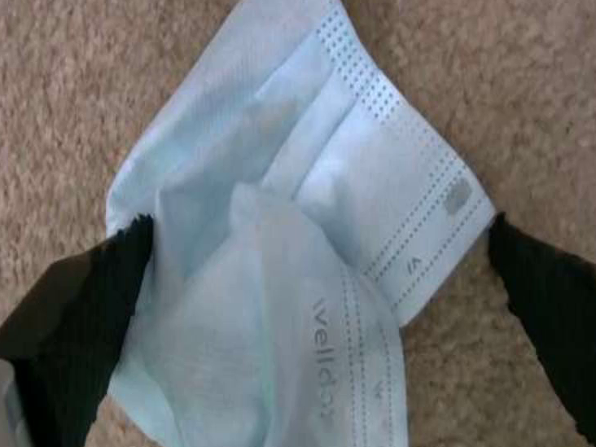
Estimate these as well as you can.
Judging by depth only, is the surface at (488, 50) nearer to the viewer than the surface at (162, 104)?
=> Yes.
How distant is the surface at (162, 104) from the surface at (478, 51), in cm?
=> 9.9 centimeters.
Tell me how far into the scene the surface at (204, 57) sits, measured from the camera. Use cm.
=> 11.8 centimeters.
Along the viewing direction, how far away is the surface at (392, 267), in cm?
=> 11.2 centimeters.
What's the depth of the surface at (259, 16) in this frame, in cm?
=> 11.6 centimeters.
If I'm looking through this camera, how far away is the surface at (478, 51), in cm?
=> 11.3 centimeters.
